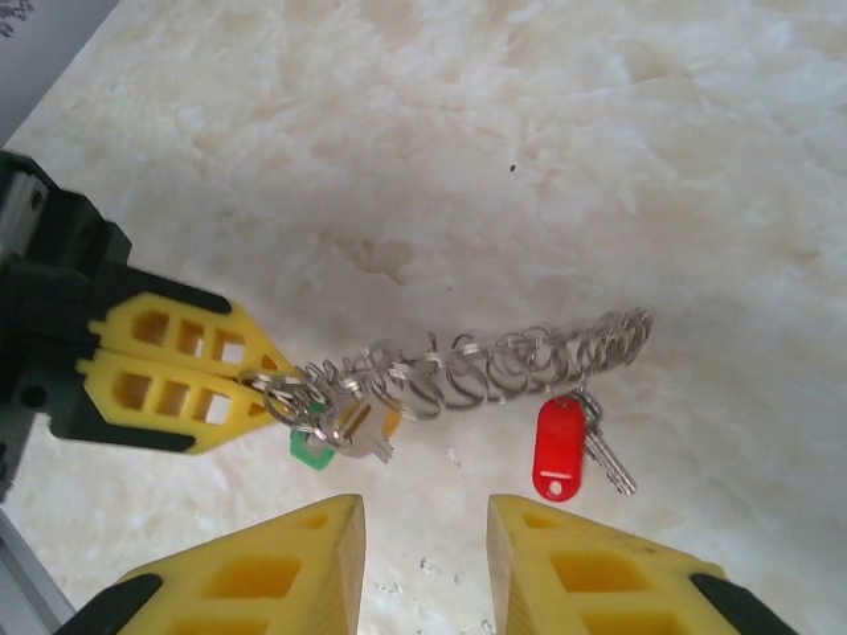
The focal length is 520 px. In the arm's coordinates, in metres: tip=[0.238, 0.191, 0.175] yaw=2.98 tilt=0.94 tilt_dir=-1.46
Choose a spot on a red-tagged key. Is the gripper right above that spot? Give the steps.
Red-tagged key: at (559, 451)
Going straight down, the gripper lands at: (555, 547)
Gap right in the picture ≈ 0.008 m
Gap up in the picture ≈ 0.039 m
Picture right, in the arm's axes = (cos(yaw), sin(yaw)) = (cos(2.98), sin(2.98)) = (-0.987, 0.161)
Picture up, in the arm's axes = (-sin(yaw), cos(yaw)) = (-0.161, -0.987)
Move = gap right · picture right + gap up · picture up = 0.008 · (-0.987, 0.161) + 0.039 · (-0.161, -0.987) = (-0.014, -0.037) m
Target = tip + move = (0.238, 0.191) + (-0.014, -0.037) = (0.224, 0.154) m
Distance to move = √((-0.014)² + (-0.037)²) = 0.040 m
Lined up (within 0.02 m)? 0.040 ≥ 0.02, so no
